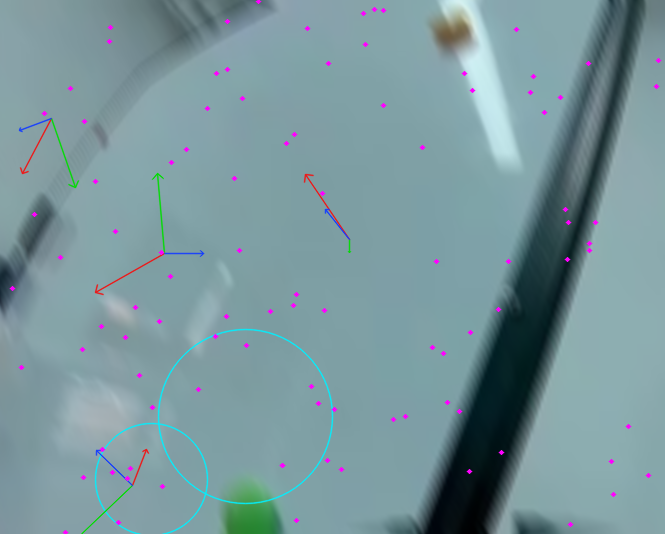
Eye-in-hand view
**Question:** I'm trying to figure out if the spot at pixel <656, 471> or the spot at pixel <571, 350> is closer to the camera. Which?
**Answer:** The spot at pixel <656, 471>

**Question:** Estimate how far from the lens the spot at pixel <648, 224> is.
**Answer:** About 0.630 meters

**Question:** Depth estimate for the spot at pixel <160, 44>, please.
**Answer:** About 2.525 meters

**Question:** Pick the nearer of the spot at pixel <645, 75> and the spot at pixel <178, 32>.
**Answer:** The spot at pixel <645, 75>

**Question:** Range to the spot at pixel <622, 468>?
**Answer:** About 0.461 meters

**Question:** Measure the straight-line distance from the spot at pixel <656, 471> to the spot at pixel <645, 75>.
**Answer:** About 1.027 meters

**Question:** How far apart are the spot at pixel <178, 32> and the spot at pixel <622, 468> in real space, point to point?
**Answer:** About 3.246 meters

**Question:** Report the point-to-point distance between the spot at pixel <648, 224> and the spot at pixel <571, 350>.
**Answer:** About 0.328 meters

